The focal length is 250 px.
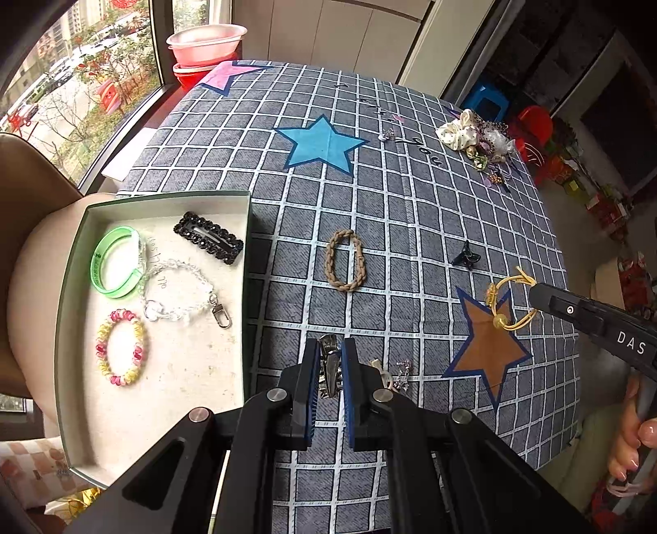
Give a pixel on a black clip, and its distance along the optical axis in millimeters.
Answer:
[208,237], 225 millimeters

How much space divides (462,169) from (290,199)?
30.3 cm

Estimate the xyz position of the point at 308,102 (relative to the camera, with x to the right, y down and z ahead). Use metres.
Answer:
(-0.039, -0.297, 0.345)

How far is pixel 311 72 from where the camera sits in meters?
0.40

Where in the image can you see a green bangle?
(113, 263)

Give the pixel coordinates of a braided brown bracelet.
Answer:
(345, 261)

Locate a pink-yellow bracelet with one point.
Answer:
[121,347]

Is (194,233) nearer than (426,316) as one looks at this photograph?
Yes

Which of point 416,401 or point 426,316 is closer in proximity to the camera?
point 416,401

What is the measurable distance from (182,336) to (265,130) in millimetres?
287

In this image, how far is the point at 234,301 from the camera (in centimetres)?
21.8

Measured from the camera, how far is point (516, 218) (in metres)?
0.35

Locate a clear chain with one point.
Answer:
[181,296]

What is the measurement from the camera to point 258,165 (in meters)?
0.28

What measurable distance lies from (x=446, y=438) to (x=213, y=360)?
193 mm

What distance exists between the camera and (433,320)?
0.25 meters

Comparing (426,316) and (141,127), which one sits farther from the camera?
(141,127)

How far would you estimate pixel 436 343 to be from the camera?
0.796ft

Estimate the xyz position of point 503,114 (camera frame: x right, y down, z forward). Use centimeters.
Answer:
(120.5, -116.3, 118.0)

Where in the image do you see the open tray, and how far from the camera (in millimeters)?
(246, 263), 214 millimeters

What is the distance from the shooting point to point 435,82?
1123 millimetres

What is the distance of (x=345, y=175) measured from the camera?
11.68 inches

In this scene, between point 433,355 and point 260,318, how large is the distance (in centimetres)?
17.5
